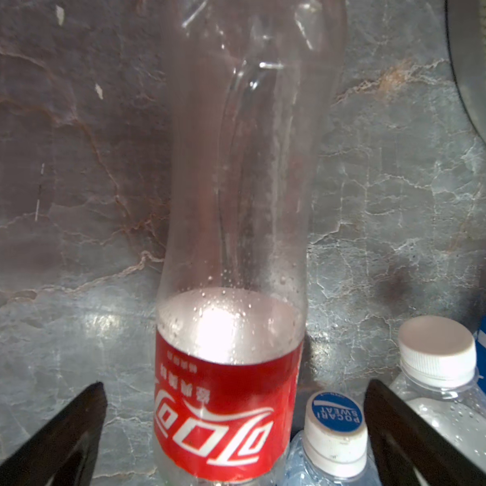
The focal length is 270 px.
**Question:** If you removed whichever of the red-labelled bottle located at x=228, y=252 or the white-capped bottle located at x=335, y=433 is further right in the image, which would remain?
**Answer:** the red-labelled bottle

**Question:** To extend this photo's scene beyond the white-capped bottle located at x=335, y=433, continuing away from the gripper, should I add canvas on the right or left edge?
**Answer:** right

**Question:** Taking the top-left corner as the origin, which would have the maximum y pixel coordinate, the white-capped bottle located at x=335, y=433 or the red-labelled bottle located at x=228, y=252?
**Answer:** the white-capped bottle

